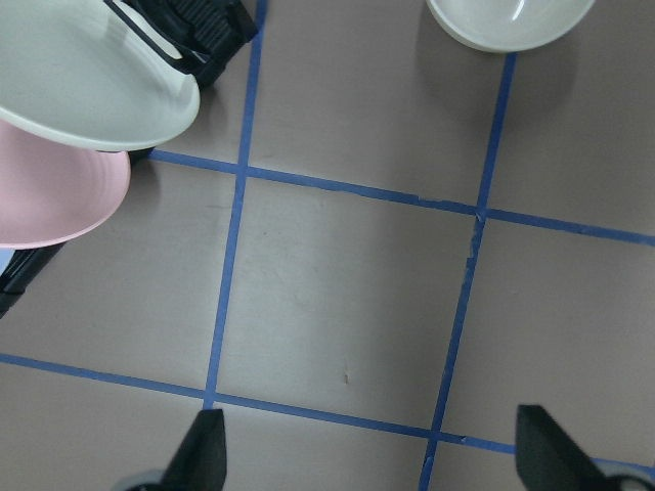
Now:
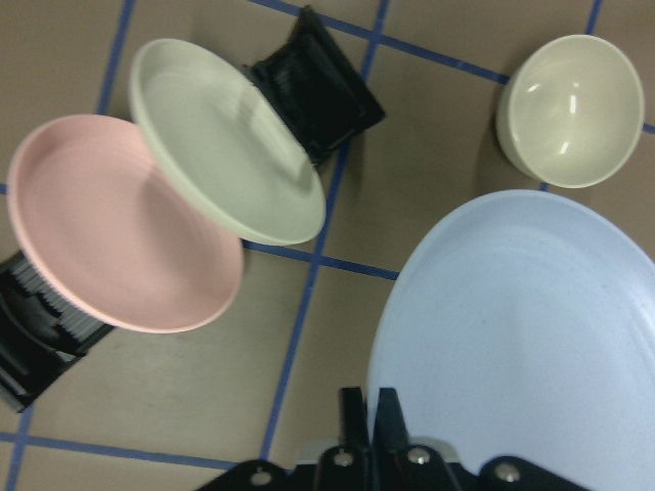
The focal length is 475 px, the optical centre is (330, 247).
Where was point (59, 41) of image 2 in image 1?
out of view
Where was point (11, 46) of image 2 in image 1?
out of view
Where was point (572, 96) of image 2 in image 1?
out of view
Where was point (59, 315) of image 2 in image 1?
out of view
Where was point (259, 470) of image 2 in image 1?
on the gripper
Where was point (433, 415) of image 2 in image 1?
out of view
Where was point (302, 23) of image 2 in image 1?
out of view
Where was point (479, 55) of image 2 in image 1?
out of view
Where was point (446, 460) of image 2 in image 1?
on the gripper
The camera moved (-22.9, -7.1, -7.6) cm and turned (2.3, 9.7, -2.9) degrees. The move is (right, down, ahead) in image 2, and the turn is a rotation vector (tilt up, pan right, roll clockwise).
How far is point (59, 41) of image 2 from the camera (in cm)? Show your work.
In image 1: out of view, so can't triangulate
Depth by eye ≈ 45.8 cm
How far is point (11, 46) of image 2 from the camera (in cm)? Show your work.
In image 1: out of view, so can't triangulate
Depth by eye ≈ 45.2 cm
